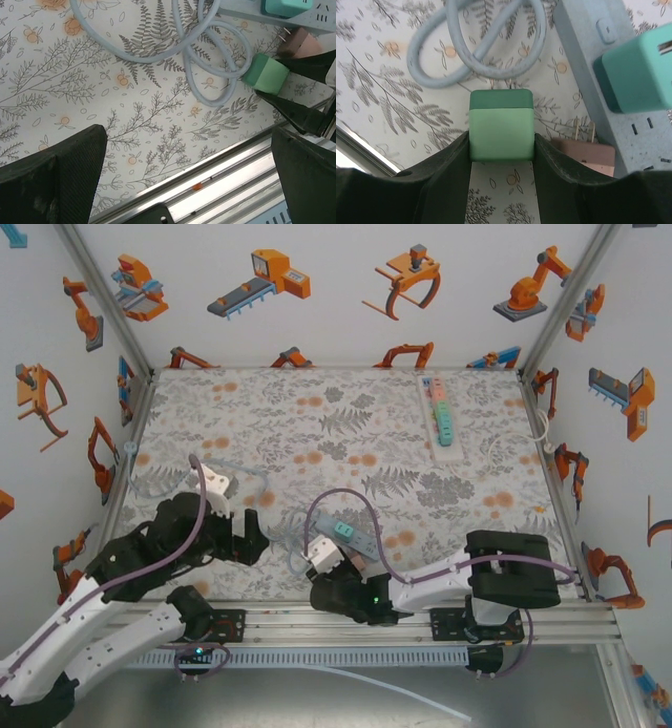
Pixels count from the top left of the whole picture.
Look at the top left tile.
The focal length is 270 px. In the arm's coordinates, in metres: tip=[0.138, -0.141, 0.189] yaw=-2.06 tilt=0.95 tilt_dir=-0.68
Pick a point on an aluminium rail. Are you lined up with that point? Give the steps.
Aluminium rail: at (229, 185)
Going straight down, the gripper lands at: (151, 120)
Gap right in the image ≈ 0.103 m
Gap up in the image ≈ -0.085 m
Image right, in the arm's axes = (cos(yaw), sin(yaw)) = (cos(-2.06), sin(-2.06)) = (-0.470, -0.883)
Image up, in the arm's axes = (-sin(yaw), cos(yaw)) = (0.883, -0.470)
Move = gap right × image right + gap up × image up = 0.103 × (-0.470, -0.883) + (-0.085) × (0.883, -0.470) = (-0.123, -0.051) m
Goal = tip + move = (0.138, -0.141) + (-0.123, -0.051) = (0.015, -0.192) m
Length of the move = √((-0.123)² + (-0.051)²) = 0.133 m
Lined up (within 0.02 m)? 0.133 ≥ 0.02, so no
